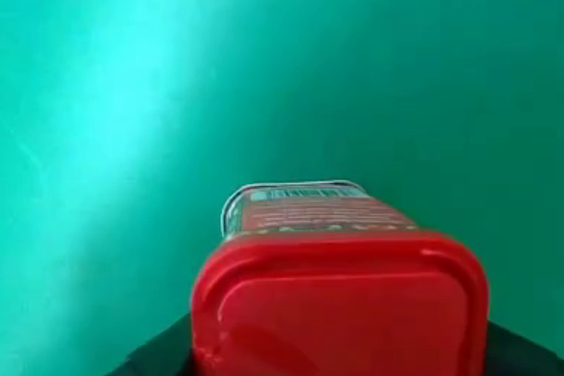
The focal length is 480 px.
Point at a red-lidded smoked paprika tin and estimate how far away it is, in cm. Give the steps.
Location: (339, 297)
Edges: (193, 340), (484, 340)
Apparent size = 484 − 193 = 291 px
True size ≈ 4.7 cm
Depth = focal length × true size / apparent size = 480 × 4.7 / 291 = 7.8 cm
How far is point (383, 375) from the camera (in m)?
0.077
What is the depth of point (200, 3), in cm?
13.9
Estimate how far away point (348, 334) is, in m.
0.075
